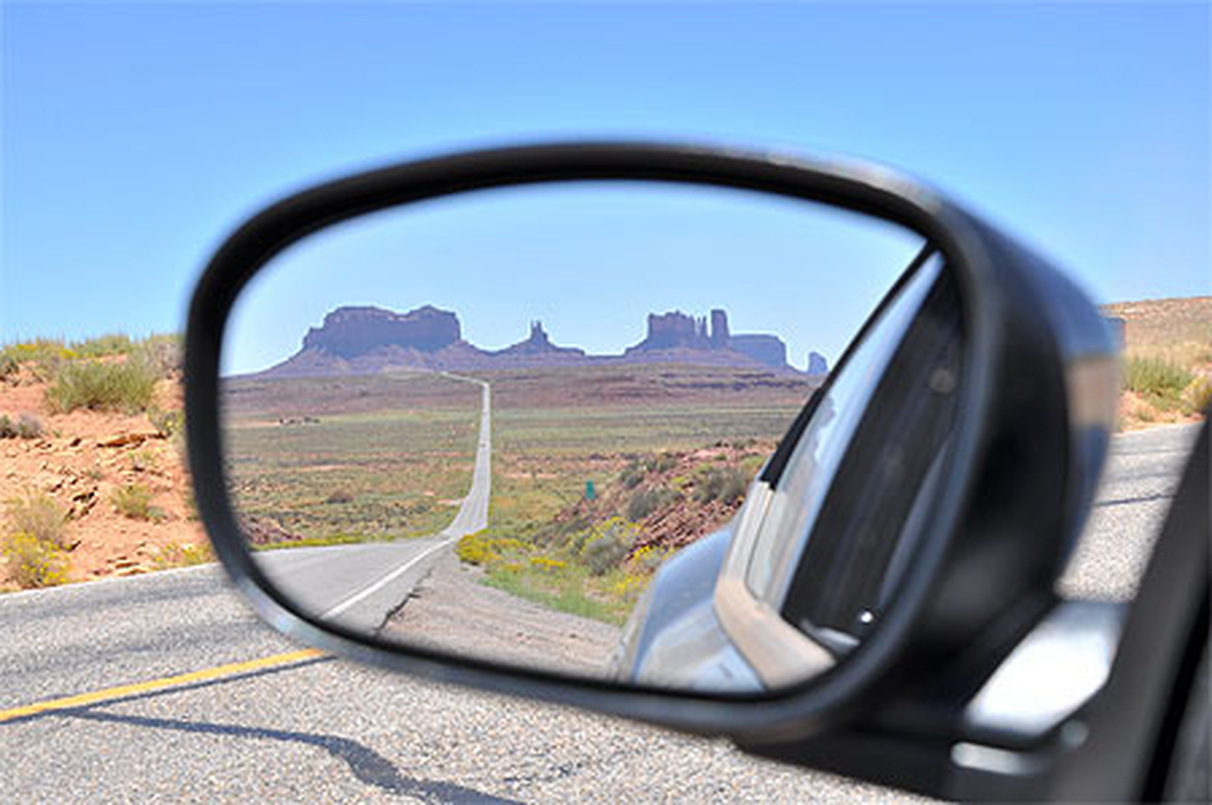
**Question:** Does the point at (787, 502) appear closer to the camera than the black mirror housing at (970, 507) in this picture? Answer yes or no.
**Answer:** No.

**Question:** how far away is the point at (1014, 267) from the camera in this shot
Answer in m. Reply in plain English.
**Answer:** The point at (1014, 267) lies at roughly 0.453 meters from the camera.

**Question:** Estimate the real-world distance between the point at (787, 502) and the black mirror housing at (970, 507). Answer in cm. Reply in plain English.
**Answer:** Measured point to point, the point at (787, 502) and the black mirror housing at (970, 507) are 17.8 centimeters apart.

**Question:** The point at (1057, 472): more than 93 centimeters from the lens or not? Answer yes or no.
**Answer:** No.

